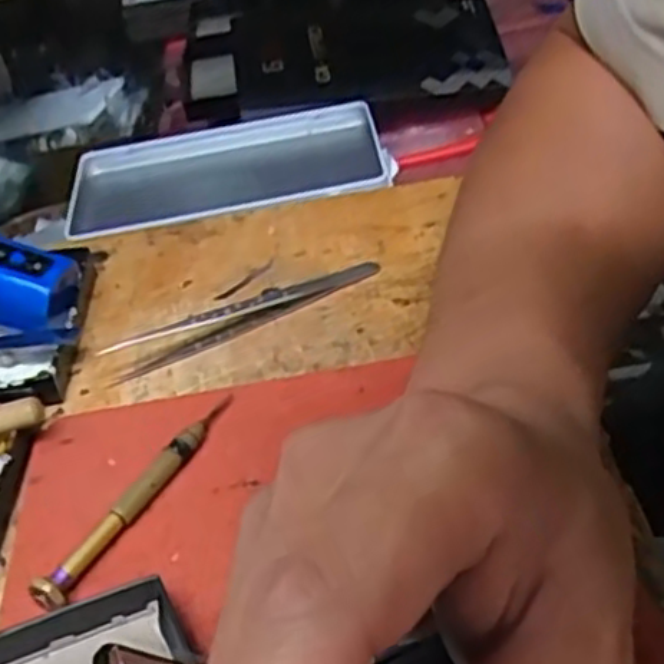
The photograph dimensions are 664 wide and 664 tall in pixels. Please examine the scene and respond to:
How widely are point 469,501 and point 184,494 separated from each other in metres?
0.193

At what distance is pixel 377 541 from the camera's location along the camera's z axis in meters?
0.132

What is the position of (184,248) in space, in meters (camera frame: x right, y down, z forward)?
(-0.074, -0.041, 0.460)

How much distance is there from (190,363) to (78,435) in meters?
0.060

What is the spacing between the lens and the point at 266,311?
40.2 cm

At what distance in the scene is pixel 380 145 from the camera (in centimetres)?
57.3

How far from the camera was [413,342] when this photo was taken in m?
0.379

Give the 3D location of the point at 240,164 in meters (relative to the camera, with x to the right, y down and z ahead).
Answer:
(-0.056, -0.101, 0.564)

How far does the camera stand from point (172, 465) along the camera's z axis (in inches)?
12.76

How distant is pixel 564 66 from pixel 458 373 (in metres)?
0.173

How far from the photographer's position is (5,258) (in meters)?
0.396

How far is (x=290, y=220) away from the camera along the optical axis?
46.6 cm

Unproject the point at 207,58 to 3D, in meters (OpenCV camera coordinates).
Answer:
(-0.087, -0.189, 0.652)

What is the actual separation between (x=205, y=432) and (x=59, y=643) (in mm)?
98

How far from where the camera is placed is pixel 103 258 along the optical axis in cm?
46.1

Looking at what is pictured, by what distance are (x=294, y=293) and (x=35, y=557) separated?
164 millimetres

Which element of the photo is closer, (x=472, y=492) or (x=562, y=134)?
(x=472, y=492)

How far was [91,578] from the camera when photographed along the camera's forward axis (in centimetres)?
29.4

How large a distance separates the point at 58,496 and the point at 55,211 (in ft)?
1.215

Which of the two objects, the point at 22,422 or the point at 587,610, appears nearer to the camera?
the point at 587,610

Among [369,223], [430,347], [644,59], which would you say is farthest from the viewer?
[369,223]

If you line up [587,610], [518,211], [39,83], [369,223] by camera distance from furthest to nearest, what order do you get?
[39,83], [369,223], [518,211], [587,610]

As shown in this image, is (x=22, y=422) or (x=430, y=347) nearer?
(x=430, y=347)
